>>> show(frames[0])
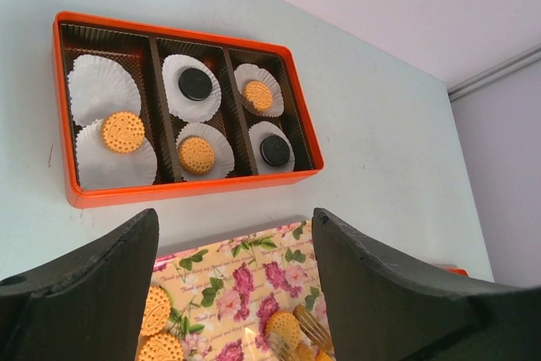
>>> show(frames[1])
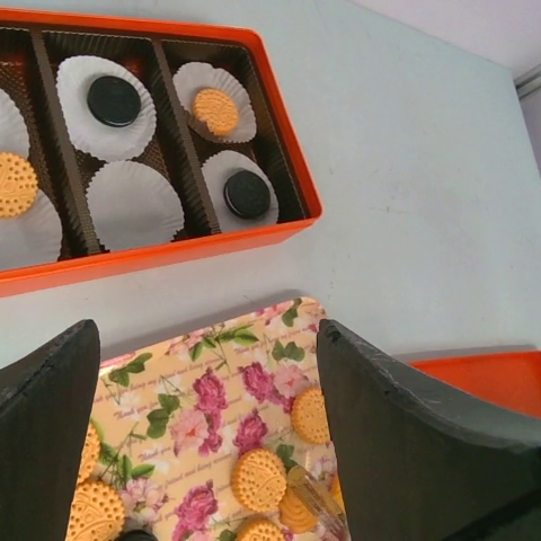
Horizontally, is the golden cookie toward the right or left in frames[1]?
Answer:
left
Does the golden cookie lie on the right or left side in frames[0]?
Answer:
left
